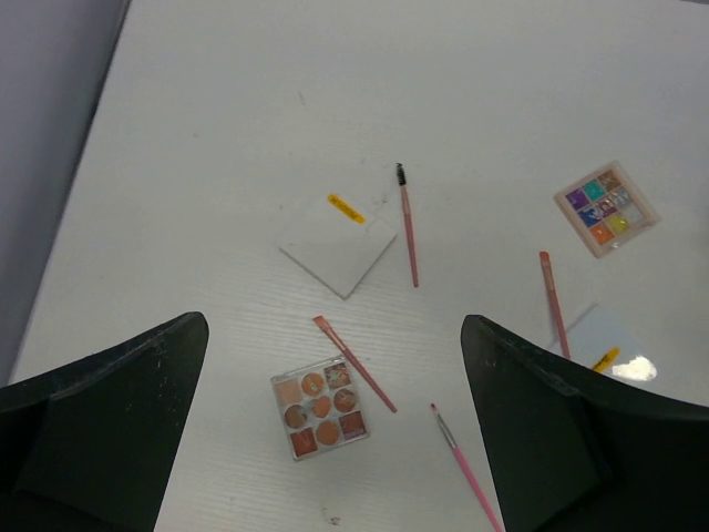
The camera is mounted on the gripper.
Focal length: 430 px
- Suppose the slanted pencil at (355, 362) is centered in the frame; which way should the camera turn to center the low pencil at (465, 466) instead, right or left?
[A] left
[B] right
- [B]
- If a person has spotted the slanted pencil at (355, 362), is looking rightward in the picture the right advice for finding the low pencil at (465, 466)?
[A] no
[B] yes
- [B]
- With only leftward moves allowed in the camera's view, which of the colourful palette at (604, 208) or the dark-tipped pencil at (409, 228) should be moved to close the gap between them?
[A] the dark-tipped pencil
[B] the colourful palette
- [B]
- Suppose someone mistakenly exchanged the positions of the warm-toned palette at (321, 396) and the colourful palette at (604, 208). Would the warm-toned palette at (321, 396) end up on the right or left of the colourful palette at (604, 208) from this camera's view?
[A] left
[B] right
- [B]
